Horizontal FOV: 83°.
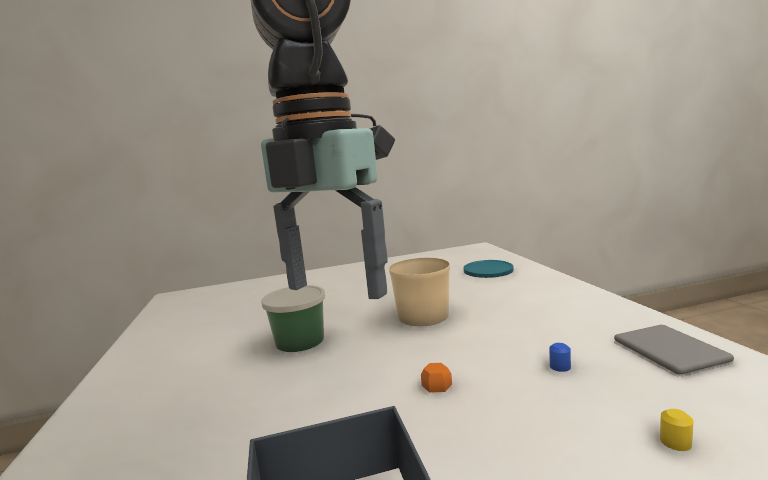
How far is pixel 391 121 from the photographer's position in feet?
6.192

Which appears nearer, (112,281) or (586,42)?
(112,281)

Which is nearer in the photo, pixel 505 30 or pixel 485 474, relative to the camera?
pixel 485 474

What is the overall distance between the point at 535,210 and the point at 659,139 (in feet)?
2.530

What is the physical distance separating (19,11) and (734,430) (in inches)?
84.88

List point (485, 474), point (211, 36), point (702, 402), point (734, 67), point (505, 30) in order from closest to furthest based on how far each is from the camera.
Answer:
1. point (485, 474)
2. point (702, 402)
3. point (211, 36)
4. point (505, 30)
5. point (734, 67)

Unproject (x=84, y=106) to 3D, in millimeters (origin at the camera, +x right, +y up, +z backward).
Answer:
(-1101, 491, -1605)

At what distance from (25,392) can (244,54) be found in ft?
5.228

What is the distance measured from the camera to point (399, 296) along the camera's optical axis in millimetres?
687

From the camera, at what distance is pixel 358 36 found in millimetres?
1791

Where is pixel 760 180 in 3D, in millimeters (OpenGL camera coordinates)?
(2111, 334, -2447)

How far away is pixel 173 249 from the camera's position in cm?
176.9

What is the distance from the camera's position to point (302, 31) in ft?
1.038

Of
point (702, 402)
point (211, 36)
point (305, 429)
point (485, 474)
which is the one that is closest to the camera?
point (305, 429)

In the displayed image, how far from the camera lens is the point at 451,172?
6.549 ft

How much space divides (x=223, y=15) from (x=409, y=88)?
779mm

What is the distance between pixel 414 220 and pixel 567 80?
981mm

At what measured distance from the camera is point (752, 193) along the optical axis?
8.039ft

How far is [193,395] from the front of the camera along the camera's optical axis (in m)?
0.547

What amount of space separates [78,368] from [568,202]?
230.3cm

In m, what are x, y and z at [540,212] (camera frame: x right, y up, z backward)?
(0.769, 0.135, -2.146)

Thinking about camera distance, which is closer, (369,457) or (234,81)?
(369,457)

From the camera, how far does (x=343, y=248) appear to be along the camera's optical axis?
1939 mm
